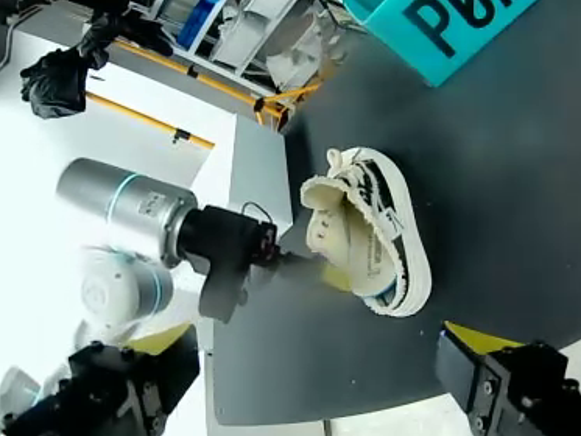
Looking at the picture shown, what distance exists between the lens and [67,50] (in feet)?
4.012

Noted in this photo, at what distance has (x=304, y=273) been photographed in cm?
36.7

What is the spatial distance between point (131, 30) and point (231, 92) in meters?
0.895

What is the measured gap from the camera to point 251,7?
6.327 feet

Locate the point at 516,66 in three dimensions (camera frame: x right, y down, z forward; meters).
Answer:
(0.279, -0.193, 0.307)

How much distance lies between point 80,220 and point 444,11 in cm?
51.6

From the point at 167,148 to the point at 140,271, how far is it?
71.71 inches

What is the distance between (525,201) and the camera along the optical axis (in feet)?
0.887

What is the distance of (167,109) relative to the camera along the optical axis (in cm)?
215.8

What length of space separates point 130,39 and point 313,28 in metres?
1.348

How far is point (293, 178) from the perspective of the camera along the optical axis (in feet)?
2.328

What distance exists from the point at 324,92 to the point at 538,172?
540 mm

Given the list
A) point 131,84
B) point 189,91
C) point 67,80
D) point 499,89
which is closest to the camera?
point 499,89

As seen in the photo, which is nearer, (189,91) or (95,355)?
(95,355)

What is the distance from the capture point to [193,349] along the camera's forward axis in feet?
0.369

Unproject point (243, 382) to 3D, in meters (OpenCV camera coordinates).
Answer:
(-0.105, 0.348, 0.633)

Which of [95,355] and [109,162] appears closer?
[95,355]

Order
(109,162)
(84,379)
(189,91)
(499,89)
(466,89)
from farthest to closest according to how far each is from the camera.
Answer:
(189,91), (109,162), (466,89), (499,89), (84,379)

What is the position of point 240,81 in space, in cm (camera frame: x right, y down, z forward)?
(-42.0, -109.9, 248.4)

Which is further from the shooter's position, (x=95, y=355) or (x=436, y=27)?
(x=436, y=27)

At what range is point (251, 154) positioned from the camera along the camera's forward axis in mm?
702

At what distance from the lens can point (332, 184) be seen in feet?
1.094

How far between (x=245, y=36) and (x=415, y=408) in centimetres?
249.3
